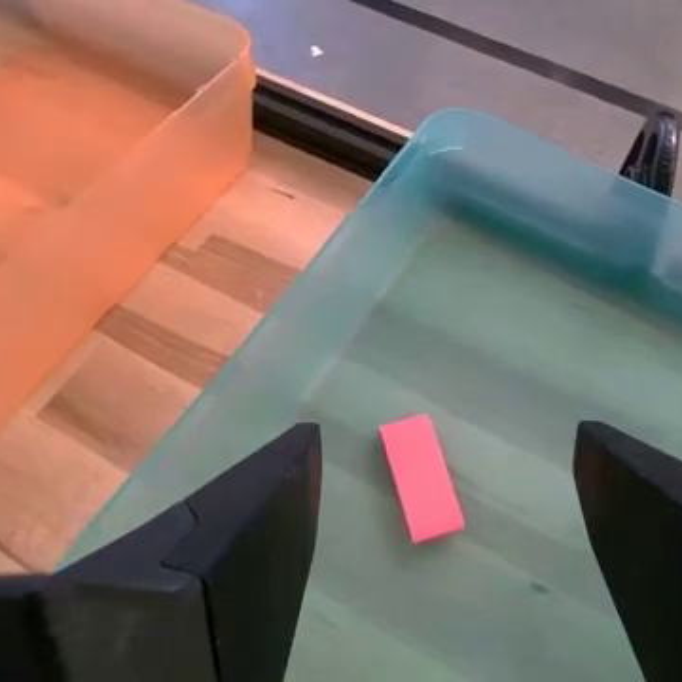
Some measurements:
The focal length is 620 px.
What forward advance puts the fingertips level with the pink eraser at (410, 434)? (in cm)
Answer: That'd be 12cm.
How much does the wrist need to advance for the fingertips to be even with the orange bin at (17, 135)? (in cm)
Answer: About 25cm.
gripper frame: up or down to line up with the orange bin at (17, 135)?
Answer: Shift up.
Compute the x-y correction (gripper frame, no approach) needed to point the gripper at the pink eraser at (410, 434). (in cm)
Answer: It's 1cm left and 7cm down.
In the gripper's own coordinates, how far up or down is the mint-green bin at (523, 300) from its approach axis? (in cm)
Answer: The gripper should go 3cm down.
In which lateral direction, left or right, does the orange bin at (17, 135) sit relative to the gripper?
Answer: Left for the orange bin at (17, 135).
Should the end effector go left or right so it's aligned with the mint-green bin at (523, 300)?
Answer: Right, as far as I can tell.
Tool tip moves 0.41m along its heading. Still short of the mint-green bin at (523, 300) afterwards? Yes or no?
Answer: No
